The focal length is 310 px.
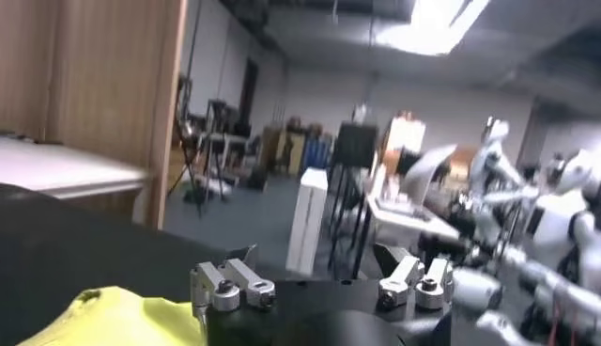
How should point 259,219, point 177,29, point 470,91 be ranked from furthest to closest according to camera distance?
point 470,91
point 259,219
point 177,29

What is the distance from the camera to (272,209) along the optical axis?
2.963 m

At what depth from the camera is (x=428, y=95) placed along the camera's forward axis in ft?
17.554

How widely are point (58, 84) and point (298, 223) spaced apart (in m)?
1.419

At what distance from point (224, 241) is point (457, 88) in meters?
4.866

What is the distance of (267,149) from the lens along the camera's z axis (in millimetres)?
4908

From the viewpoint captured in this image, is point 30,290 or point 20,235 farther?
point 20,235

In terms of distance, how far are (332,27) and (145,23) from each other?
4.081m

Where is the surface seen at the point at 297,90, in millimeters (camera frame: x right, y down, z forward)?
(-83, -1536, 5439)

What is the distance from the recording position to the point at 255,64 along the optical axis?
540.2cm

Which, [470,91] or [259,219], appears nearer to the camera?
[259,219]

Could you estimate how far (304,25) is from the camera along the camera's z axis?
4.966 meters

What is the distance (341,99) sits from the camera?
5.437 metres

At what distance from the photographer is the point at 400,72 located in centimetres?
528.5

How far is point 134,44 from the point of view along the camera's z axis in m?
1.477

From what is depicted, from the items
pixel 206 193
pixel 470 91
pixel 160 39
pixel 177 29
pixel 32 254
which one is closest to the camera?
pixel 32 254

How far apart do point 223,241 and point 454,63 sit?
485.9 centimetres

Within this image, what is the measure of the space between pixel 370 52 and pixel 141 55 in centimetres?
442.8

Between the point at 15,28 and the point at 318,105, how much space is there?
13.870 feet

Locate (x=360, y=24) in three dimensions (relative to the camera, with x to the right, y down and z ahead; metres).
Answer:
(0.924, -2.426, 4.876)

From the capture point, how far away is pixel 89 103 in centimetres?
156.9

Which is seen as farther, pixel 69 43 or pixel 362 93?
pixel 362 93

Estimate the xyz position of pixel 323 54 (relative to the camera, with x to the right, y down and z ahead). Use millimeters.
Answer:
(366, -2101, 5229)
